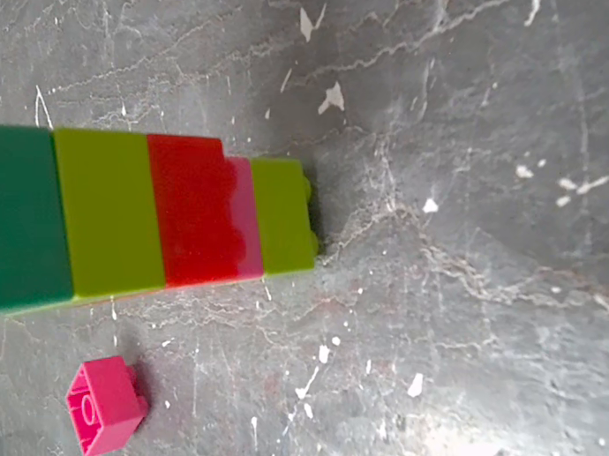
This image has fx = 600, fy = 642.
open gripper how much for the green block near <99, 160>? Use a full sentence. -> The physical width of the green block near <99, 160> comes out to 1.9 cm.
Work out how far the green block near <99, 160> is from the small square magenta plastic brick near <104, 403>. Use a full sentence. -> Measured point to point, the green block near <99, 160> and the small square magenta plastic brick near <104, 403> are 17.0 cm apart.
